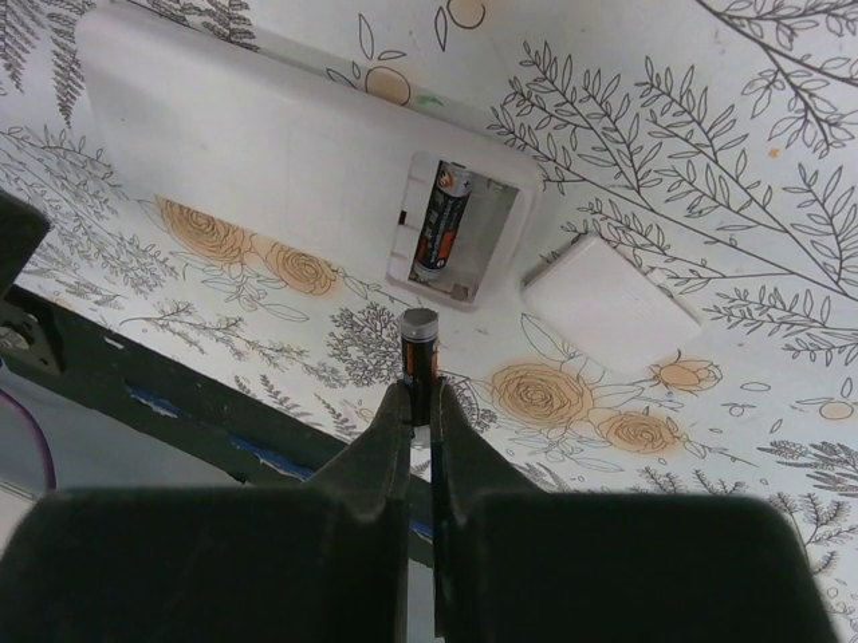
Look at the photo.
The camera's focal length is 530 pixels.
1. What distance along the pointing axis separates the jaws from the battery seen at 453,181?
Around 3.8 cm.
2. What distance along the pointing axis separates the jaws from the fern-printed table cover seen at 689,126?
Around 3.6 cm.
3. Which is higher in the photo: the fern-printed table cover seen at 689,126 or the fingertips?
The fern-printed table cover seen at 689,126.
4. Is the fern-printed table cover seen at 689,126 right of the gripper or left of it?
Right.
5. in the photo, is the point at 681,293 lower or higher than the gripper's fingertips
Higher.
